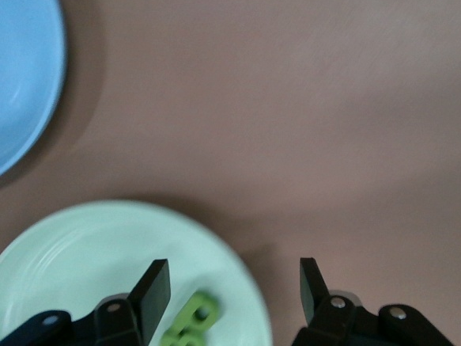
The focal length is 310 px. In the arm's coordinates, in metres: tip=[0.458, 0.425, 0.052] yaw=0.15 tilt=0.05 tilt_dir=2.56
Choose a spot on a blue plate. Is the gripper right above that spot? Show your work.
Blue plate: pixel (32, 32)
Where the gripper would land: (242, 233)
Error right in the image ≈ -0.139 m
Error up in the image ≈ 0.143 m
Image right, in the arm's axes = (cos(yaw), sin(yaw)) = (cos(0.15), sin(0.15)) = (0.989, 0.149)
Image up, in the arm's axes = (-sin(yaw), cos(yaw)) = (-0.149, 0.989)
Move = error right × image right + error up × image up = -0.139 × (0.989, 0.149) + 0.143 × (-0.149, 0.989) = (-0.159, 0.121) m
Target = tip + move = (0.458, 0.425) + (-0.159, 0.121) = (0.299, 0.546) m
Length of the move = √((-0.159)² + 0.121²) = 0.200 m
Lined up (within 0.02 m)? 0.200 ≥ 0.02, so no
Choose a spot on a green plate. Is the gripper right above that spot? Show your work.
Green plate: pixel (88, 252)
Where the gripper would land: (242, 233)
Error right in the image ≈ -0.110 m
Error up in the image ≈ -0.012 m
Image right, in the arm's axes = (cos(yaw), sin(yaw)) = (cos(0.15), sin(0.15)) = (0.989, 0.149)
Image up, in the arm's axes = (-sin(yaw), cos(yaw)) = (-0.149, 0.989)
Move = error right × image right + error up × image up = -0.110 × (0.989, 0.149) + (-0.012) × (-0.149, 0.989) = (-0.107, -0.028) m
Target = tip + move = (0.458, 0.425) + (-0.107, -0.028) = (0.351, 0.397) m
Length of the move = √((-0.107)² + (-0.028)²) = 0.111 m
Lined up (within 0.02 m)? 0.111 ≥ 0.02, so no
